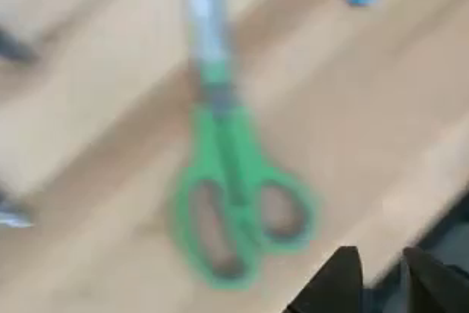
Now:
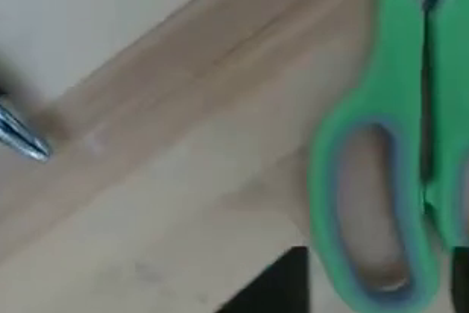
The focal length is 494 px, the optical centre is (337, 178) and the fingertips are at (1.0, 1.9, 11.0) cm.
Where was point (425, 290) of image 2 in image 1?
[252, 269]
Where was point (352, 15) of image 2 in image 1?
[183, 128]
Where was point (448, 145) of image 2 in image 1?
[248, 184]
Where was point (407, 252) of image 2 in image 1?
[238, 251]
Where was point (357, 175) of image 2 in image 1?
[200, 207]
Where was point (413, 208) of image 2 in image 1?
[235, 224]
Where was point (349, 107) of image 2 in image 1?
[189, 174]
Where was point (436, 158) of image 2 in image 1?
[242, 193]
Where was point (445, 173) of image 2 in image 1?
[249, 200]
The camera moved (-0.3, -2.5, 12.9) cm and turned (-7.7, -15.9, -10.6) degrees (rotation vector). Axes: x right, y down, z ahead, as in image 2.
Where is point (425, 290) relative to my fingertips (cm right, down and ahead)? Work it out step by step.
In image 1: (252, 269)
Lens distortion: small
Without the rotation = (252, 269) rotated by (7.7, 15.9, 10.6) degrees = (381, 197)
Disparity in y = 197 - 290 = -93 px
Pixels from centre = 197 - 178 = 19 px
Depth = (focal length * move down - pixels from centre * move ahead) / disparity = (494 * (-2.5) - 19 * 12.9) / (-93) = (-1235 - 245.1) / (-93) = -1480.1 / (-93) = 15.9 cm
Right of the camera = (x - centre x) * depth / focal length = (425 - 337) * 15.9 / 494 = 2.8 cm
Down from the camera = (y - centre y) * depth / focal length = (290 - 178) * 15.9 / 494 = 3.6 cm
Offset = (right, down, depth) - fingertips = (2.8, 3.6, 15.9) - (1.0, 1.9, 11.0) = (1.8, 1.7, 4.9) cm
Is that point where the fingertips would close? no
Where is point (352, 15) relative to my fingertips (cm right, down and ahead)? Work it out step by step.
In image 1: (183, 128)
Lens distortion: small
Without the rotation = (183, 128) rotated by (7.7, 15.9, 10.6) degrees = (340, 48)
Disparity in y = 48 - 15 = 33 px
Pixels from centre = 48 - 178 = -130 px
Depth = (focal length * move down - pixels from centre * move ahead) / disparity = (494 * (-2.5) - (-130) * 12.9) / 33 = (-1235 - (-1677)) / 33 = 442 / 33 = 13.4 cm
Right of the camera = (x - centre x) * depth / focal length = (352 - 337) * 13.4 / 494 = 0.4 cm
Down from the camera = (y - centre y) * depth / focal length = (15 - 178) * 13.4 / 494 = -4.4 cm
Offset = (right, down, depth) - fingertips = (0.4, -4.4, 13.4) - (1.0, 1.9, 11.0) = (-0.6, -6.3, 2.4) cm
Is that point where the fingertips would close? no
